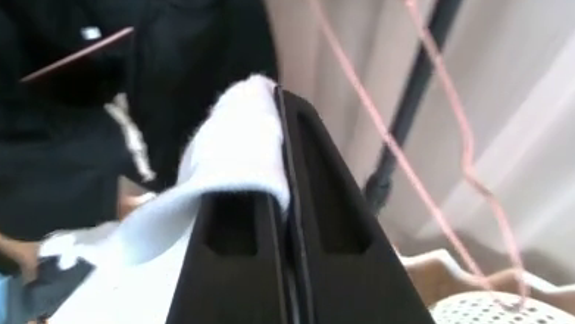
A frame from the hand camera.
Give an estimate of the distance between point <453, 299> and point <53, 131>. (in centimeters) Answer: 85
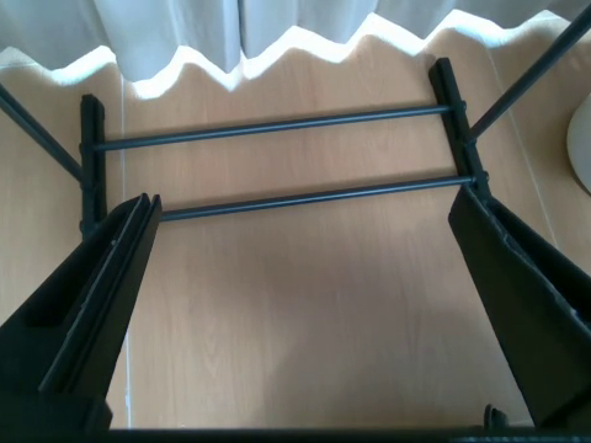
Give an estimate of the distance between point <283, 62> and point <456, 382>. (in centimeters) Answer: 74
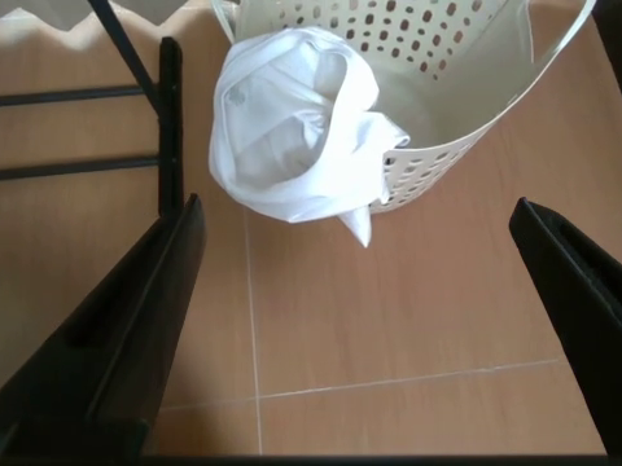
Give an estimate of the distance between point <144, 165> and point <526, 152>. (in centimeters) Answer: 76
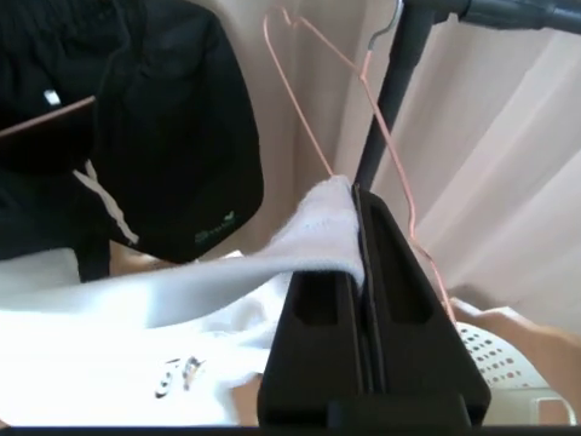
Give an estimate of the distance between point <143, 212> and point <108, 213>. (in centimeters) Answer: 5
